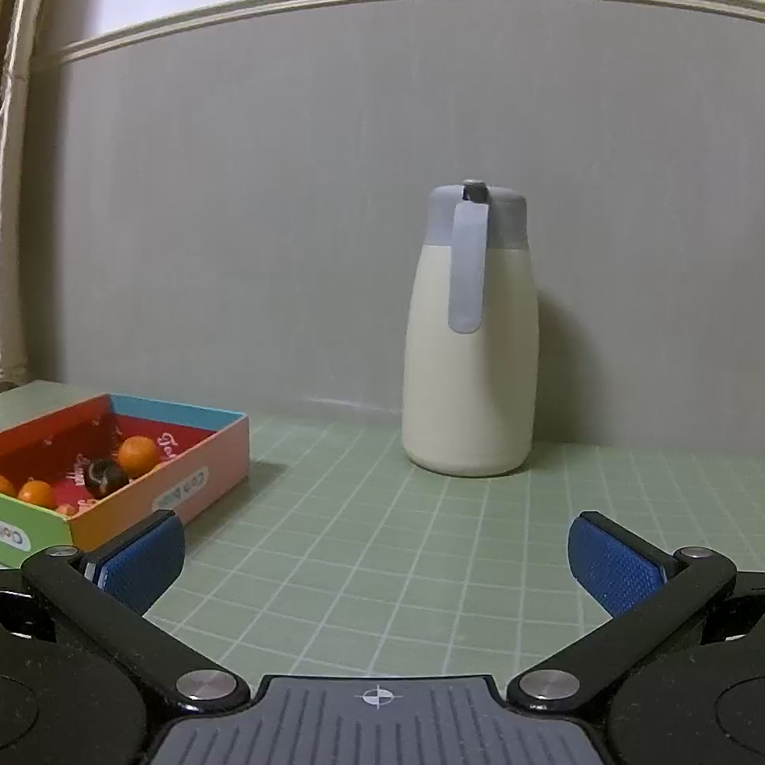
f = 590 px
> Is it left or right that the box at pixel (11, 521) needs to move in order to be horizontally centred in the image?
Right.
> Which direction in the image, down or up, should the box at pixel (11, 521) be moved toward the white jug?
Up.
> In the picture, would the grey lid be moved right or left to get to the box at pixel (11, 521)?
Left.
> Is the white jug more than 200mm wide from edge to edge?
No.
> Which way does the grey lid need to move relative to the camera to reach the box at pixel (11, 521), farther or closer?
Closer.
> To get to the white jug, must the box at pixel (11, 521) move right or left in the picture?
Right.
> Would carrying the box at pixel (11, 521) to the white jug move it farther from the camera or closer to the camera?
Farther.
> For the grey lid to reach the box at pixel (11, 521), which vertical direction in the image does it need to move?
Down.
